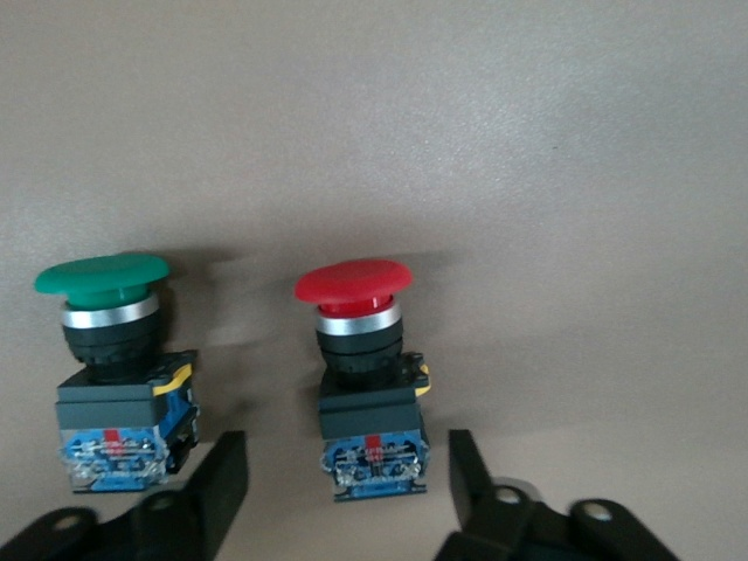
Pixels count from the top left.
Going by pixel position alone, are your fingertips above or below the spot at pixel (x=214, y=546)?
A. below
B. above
B.
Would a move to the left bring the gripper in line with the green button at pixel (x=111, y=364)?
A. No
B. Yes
B.
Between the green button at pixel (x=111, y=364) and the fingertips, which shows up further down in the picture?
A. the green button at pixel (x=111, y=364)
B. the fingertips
B.
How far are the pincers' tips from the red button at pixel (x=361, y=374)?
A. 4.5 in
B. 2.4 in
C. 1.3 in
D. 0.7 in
C.
